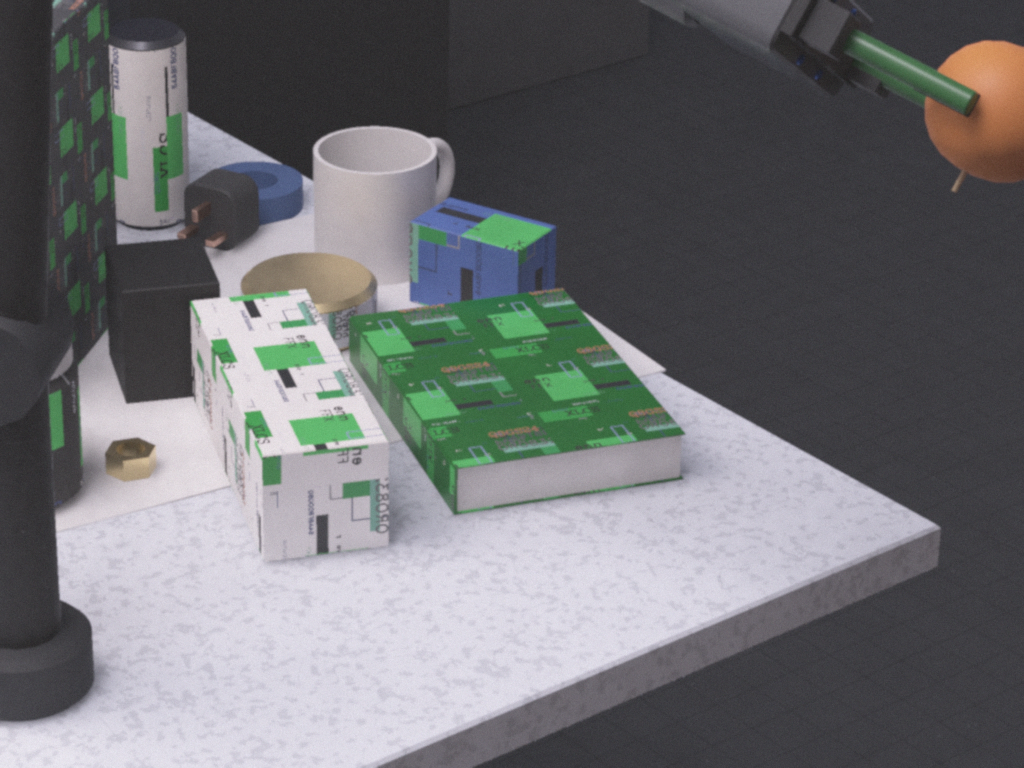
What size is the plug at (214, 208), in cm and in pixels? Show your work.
Actual span ≈ 4.9 cm
Edge pixels: (184, 203), (258, 215)
Span in pixels = √((258 - 184)² + (215 - 203)²) = 75 px
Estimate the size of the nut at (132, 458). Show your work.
Actual span ≈ 2.9 cm
Edge pixels: (105, 461), (155, 457)
Span in pixels = √((155 - 105)² + (461 - 457)²) = 50 px
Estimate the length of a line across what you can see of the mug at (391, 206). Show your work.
Actual span ≈ 7.7 cm
Edge pixels: (314, 206), (434, 206)
Span in pixels = 434 - 314 = 120 px
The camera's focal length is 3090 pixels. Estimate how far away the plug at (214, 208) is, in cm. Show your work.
Depth = focal length × actual span / span in pixels = 3090 × 4.9 / 75 = 201.9 cm
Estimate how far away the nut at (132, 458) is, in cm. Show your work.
Depth = focal length × actual span / span in pixels = 3090 × 2.9 / 50 = 179.2 cm
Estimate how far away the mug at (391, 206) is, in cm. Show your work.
Depth = focal length × actual span / span in pixels = 3090 × 7.7 / 120 = 198.3 cm
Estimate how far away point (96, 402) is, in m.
1.841
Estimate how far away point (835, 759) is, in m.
2.833
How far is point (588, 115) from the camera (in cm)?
421.6
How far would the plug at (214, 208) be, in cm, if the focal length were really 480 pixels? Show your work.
Depth = focal length × actual span / span in pixels = 480 × 4.9 / 75 = 31.4 cm
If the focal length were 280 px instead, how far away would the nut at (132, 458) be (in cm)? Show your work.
Depth = focal length × actual span / span in pixels = 280 × 2.9 / 50 = 16.2 cm
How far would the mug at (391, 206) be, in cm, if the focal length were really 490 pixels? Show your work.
Depth = focal length × actual span / span in pixels = 490 × 7.7 / 120 = 31.4 cm
